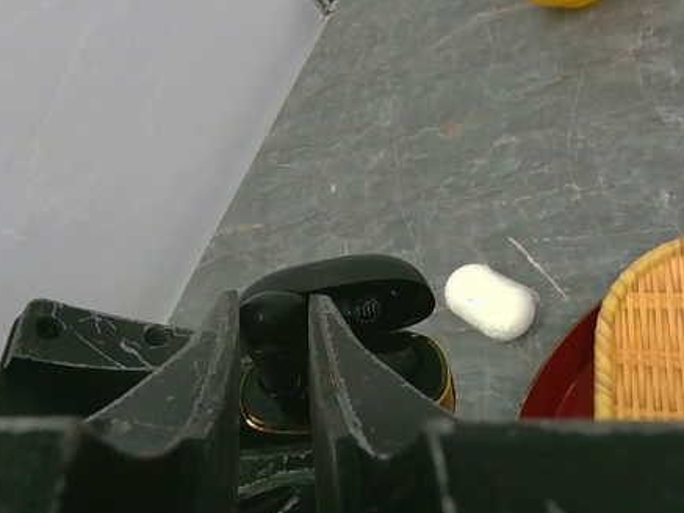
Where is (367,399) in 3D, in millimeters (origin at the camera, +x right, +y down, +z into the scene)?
(3, 20, 86)

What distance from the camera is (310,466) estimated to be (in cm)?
15.8

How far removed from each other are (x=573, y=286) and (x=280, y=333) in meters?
0.312

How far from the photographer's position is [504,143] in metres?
0.509

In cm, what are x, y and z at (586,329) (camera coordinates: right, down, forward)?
(14.0, 4.2, 36.8)

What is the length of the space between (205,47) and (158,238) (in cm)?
24.6

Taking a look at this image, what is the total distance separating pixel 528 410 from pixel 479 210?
6.95 inches

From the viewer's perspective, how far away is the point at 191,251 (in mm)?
722

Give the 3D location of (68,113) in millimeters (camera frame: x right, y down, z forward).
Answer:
(-292, -153, 621)

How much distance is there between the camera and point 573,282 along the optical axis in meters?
0.414

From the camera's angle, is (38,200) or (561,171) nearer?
(561,171)

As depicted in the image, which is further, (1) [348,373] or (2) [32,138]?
(2) [32,138]

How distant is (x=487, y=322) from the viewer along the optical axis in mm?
411

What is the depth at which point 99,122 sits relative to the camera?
648 mm

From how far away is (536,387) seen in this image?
36.4cm

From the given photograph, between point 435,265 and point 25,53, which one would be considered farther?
point 25,53

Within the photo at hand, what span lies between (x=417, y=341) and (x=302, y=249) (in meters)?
0.431

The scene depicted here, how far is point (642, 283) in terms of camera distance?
35.4 cm

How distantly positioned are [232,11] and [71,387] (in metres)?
0.690

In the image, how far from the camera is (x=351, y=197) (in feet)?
1.908

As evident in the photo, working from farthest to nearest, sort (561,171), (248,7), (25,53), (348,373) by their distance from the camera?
1. (248,7)
2. (25,53)
3. (561,171)
4. (348,373)

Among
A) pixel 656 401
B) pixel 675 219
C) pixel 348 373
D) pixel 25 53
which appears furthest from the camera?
pixel 25 53

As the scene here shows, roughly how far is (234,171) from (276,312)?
0.645m
